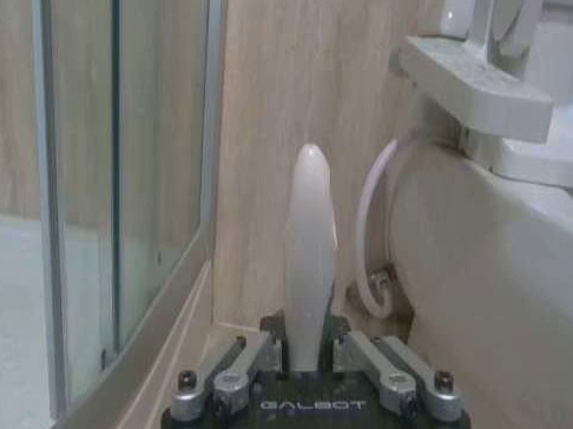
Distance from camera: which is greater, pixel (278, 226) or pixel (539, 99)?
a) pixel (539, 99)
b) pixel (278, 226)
b)
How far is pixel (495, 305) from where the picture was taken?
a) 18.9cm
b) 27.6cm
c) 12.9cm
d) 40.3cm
d)
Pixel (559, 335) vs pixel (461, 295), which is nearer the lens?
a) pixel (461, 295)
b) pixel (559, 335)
b)
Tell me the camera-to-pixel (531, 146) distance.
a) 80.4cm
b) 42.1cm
b)
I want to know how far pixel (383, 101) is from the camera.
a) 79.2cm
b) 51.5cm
a)
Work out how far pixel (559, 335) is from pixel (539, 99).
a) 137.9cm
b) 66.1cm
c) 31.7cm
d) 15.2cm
d)
